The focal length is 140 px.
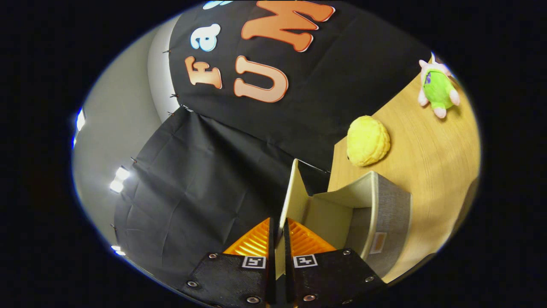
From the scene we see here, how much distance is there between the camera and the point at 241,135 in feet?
3.041

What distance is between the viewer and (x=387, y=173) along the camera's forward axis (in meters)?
0.308

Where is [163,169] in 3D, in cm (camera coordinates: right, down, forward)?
(-80.2, 7.8, 74.2)

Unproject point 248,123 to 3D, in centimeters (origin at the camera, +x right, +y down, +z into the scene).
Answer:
(-20.1, -29.4, 94.0)

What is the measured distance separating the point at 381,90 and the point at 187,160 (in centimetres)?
117.3

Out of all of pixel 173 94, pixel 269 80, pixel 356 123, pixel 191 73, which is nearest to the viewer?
pixel 356 123

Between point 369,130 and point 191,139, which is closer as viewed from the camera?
point 369,130

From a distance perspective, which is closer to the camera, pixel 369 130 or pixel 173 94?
pixel 369 130

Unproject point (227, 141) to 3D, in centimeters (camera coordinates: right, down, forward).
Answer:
(-35.1, -14.1, 92.5)

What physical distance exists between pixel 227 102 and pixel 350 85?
75.4cm

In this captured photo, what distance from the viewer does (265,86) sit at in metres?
0.624

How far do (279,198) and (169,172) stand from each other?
0.774 metres

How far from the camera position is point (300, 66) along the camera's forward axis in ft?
1.495

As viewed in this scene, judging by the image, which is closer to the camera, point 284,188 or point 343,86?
point 343,86

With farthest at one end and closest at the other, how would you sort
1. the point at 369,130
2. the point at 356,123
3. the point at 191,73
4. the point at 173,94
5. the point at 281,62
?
the point at 173,94 → the point at 191,73 → the point at 281,62 → the point at 356,123 → the point at 369,130

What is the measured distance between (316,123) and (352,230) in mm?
627

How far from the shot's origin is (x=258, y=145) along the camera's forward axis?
0.907m

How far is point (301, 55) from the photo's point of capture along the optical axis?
0.406 metres

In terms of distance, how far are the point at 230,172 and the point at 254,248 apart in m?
0.801

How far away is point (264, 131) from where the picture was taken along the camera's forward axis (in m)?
0.957

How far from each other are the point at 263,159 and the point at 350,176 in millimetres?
546

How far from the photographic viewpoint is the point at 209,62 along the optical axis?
1.780 feet

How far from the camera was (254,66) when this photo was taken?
52.4cm
